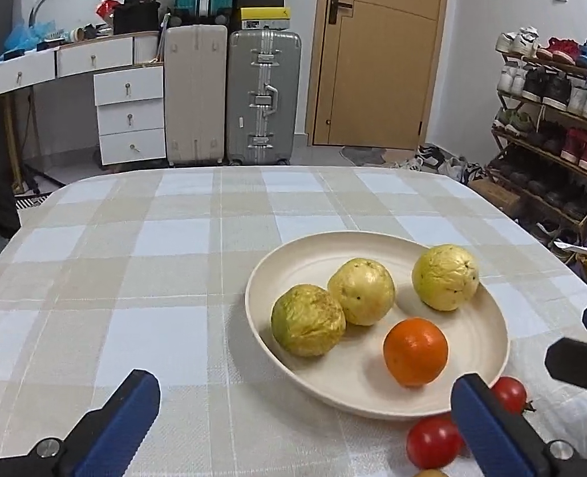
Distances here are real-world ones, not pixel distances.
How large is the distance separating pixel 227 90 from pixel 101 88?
0.747m

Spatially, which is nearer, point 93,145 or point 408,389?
point 408,389

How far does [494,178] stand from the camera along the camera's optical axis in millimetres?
1871

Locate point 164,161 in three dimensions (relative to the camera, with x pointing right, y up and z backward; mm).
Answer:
(-799, 490, -2040)

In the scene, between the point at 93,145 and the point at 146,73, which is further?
the point at 93,145

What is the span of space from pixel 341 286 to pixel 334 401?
9.4 centimetres

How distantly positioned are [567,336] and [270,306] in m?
0.327

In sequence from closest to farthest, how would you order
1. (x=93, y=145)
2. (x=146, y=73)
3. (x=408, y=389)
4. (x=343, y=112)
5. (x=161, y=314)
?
(x=408, y=389), (x=161, y=314), (x=146, y=73), (x=93, y=145), (x=343, y=112)

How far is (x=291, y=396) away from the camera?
0.752ft

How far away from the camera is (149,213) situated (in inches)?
18.11

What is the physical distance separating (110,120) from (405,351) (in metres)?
2.084

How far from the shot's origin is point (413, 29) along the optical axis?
244.0cm

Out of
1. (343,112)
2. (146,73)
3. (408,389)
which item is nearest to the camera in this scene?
(408,389)

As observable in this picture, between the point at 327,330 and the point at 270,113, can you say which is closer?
the point at 327,330

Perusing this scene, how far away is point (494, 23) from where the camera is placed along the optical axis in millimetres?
1978

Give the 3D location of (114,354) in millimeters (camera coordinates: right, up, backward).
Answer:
(-145, -90, -245)

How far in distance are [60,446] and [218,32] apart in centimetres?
208.2

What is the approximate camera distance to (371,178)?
2.123ft

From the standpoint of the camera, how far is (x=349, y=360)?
0.827 feet

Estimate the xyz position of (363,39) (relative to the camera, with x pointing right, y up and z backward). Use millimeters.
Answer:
(528, 1580, -2414)

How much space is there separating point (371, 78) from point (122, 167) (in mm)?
1985

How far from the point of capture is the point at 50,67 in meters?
1.454

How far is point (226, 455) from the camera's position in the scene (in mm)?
184
